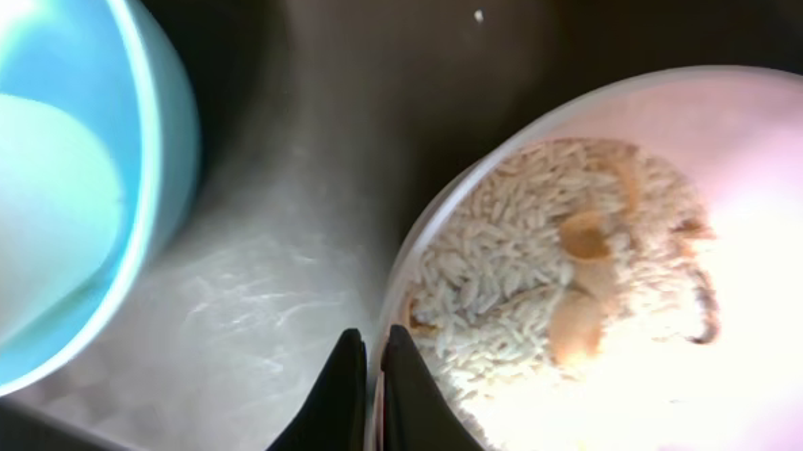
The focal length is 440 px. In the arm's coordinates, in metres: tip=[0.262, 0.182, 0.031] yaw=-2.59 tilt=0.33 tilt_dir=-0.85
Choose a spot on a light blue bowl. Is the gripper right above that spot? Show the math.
Light blue bowl: at (81, 57)
Spot straight below the gripper: (373, 305)
Offset right in the picture ≈ -0.085 m
Offset up in the picture ≈ 0.073 m
Picture right, in the arm's axes = (cos(yaw), sin(yaw)) = (cos(-2.59), sin(-2.59)) = (-0.852, -0.524)
Picture up, in the arm's axes = (-sin(yaw), cos(yaw)) = (0.524, -0.852)
Move = offset right × picture right + offset up × picture up = -0.085 × (-0.852, -0.524) + 0.073 × (0.524, -0.852) = (0.111, -0.018) m
Target = tip + move = (0.262, 0.182) + (0.111, -0.018) = (0.373, 0.164) m
Length of the move = √(0.111² + (-0.018)²) = 0.112 m
Lined up (within 0.02 m)? 0.112 ≥ 0.02, so no
